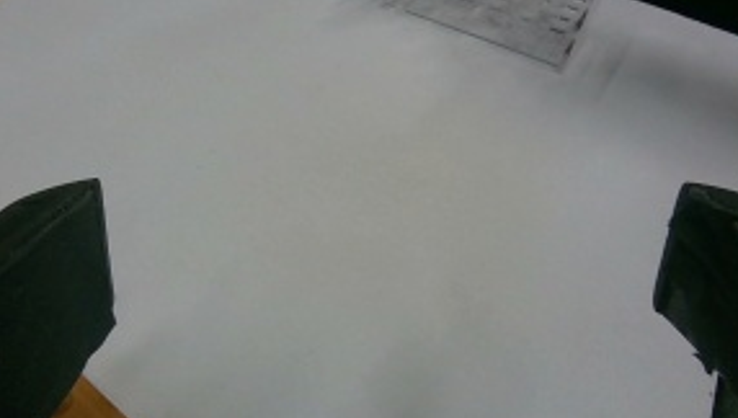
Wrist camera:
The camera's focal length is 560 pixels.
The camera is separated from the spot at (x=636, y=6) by 0.533 m.
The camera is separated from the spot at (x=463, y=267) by 0.274 m.
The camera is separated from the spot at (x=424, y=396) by 0.224 m.
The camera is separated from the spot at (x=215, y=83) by 0.352 m.
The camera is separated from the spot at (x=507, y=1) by 0.424 m.
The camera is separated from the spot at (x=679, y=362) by 0.255 m.
